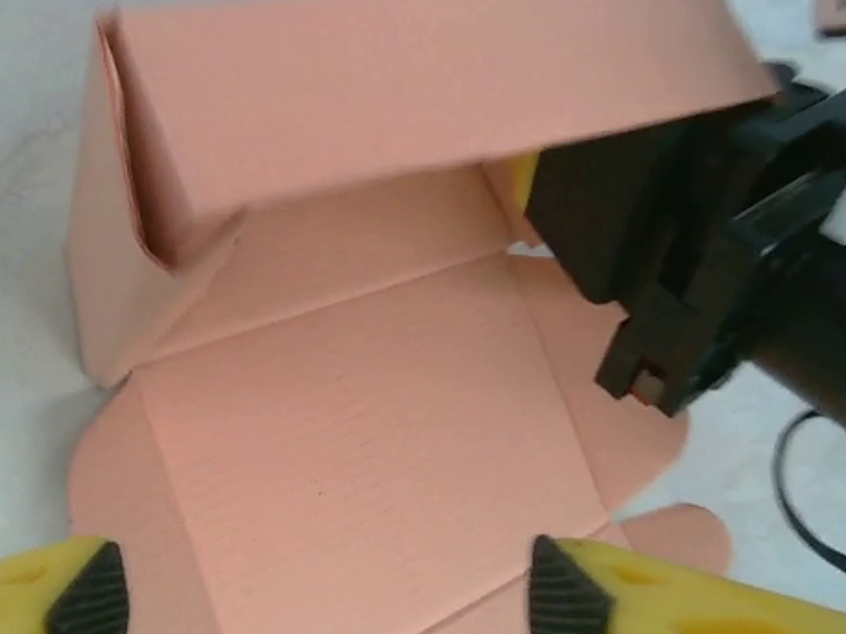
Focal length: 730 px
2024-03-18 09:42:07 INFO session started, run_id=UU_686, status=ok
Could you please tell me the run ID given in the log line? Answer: UU_686
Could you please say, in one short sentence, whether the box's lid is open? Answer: Yes, the lid of the box is open.
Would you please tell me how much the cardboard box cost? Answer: Can't tell from the photo.
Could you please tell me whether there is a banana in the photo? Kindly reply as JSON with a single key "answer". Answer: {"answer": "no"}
The paper box @ x=369, y=410: still ahead of the fingertips after they advance 20 cm in the direction they face? (Y/N) Answer: N
